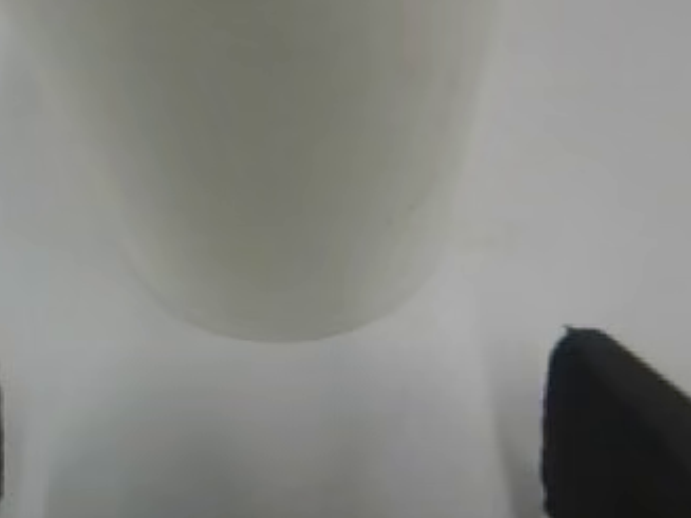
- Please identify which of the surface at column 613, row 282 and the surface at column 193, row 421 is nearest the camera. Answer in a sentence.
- Of the surface at column 613, row 282 and the surface at column 193, row 421, the shallower in depth is the surface at column 193, row 421.
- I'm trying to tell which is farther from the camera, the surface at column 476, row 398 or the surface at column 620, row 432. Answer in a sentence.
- Depth comparison of the surface at column 476, row 398 and the surface at column 620, row 432: the farther is the surface at column 476, row 398.
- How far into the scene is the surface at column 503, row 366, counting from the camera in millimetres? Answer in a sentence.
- The surface at column 503, row 366 has a depth from the camera of 163 mm.
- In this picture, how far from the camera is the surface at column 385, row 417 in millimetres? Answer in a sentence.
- By my estimate, the surface at column 385, row 417 is 156 mm from the camera.
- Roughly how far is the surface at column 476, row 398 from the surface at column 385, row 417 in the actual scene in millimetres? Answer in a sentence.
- The distance separating the surface at column 476, row 398 and the surface at column 385, row 417 is roughly 14 mm.
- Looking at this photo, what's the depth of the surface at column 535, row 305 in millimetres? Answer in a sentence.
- From the viewpoint of this photo, the surface at column 535, row 305 is 170 mm away.
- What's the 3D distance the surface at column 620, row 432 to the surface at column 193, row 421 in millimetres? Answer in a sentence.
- Going straight from the surface at column 620, row 432 to the surface at column 193, row 421 covers 70 mm.
